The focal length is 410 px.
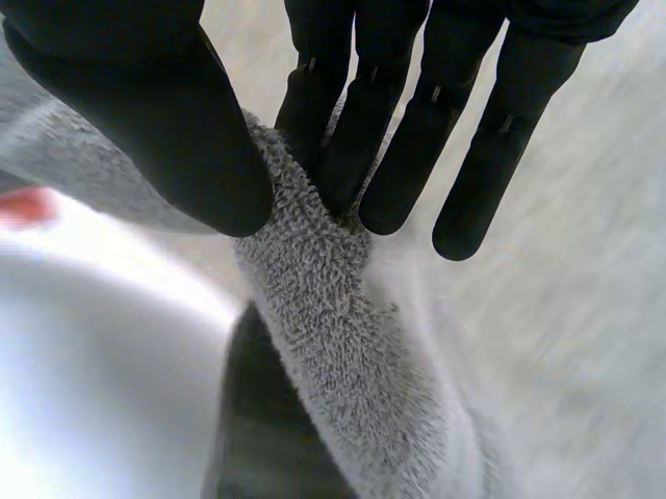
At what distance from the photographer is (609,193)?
19.26 inches

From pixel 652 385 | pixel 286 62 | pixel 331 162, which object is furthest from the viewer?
pixel 286 62

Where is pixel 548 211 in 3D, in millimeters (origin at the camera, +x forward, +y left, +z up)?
(507, -273, 43)

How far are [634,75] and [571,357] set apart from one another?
347 millimetres

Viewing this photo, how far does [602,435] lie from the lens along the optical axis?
47.3 centimetres

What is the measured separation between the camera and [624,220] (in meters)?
0.482

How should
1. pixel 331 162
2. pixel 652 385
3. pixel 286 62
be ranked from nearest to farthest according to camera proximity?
pixel 331 162 → pixel 652 385 → pixel 286 62

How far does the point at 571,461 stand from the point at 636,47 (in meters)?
0.500

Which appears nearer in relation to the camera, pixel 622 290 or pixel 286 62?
pixel 622 290

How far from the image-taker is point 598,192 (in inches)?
19.36

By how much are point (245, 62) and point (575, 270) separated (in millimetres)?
585

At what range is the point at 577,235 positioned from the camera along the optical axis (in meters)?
0.496

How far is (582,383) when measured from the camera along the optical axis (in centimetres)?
48.2

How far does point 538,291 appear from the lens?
0.505 meters

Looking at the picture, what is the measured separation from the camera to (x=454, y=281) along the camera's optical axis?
21.19 inches

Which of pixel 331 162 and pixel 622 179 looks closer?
pixel 331 162

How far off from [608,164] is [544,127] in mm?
86

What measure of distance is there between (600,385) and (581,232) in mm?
181

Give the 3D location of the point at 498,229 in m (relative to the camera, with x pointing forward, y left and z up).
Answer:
(0.525, -0.218, 0.022)

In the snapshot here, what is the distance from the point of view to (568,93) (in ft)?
1.657

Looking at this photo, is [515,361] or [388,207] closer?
[388,207]

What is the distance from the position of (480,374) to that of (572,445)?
0.418 feet

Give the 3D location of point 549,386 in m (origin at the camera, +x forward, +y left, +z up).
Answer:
(0.494, -0.268, -0.170)
